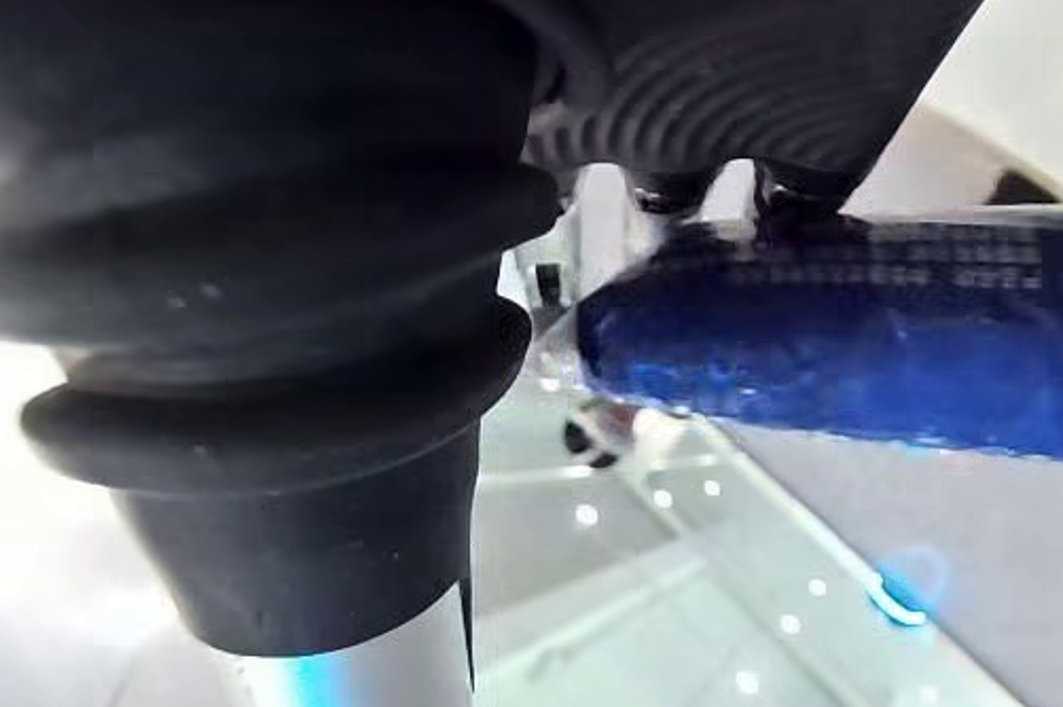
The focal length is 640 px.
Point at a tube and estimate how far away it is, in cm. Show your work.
Location: (956, 348)
Edges: (943, 214), (943, 447)
Size in pixels = 447 - 214 = 233 px
True size: about 2.9 cm
Depth = focal length * true size / size in pixels = 640 * 2.9 / 233 = 8.0 cm
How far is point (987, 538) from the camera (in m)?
0.583
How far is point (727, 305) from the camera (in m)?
0.084
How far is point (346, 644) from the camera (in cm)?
6.5
